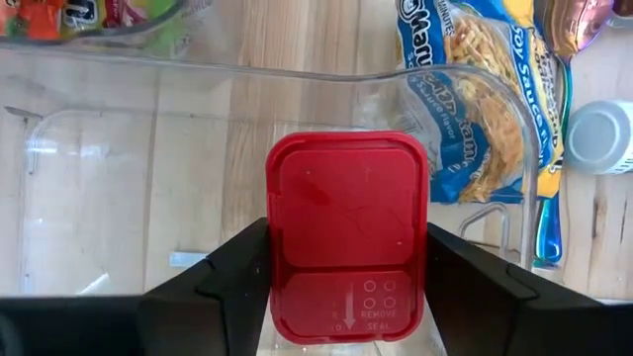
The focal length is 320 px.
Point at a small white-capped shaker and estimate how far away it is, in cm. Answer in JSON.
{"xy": [603, 133], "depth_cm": 18.6}
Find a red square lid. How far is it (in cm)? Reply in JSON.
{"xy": [345, 227], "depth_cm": 9.0}
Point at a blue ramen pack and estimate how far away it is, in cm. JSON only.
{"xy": [465, 109], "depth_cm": 15.0}
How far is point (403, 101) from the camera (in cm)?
20.9
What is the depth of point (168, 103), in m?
0.199
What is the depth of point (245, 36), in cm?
20.1
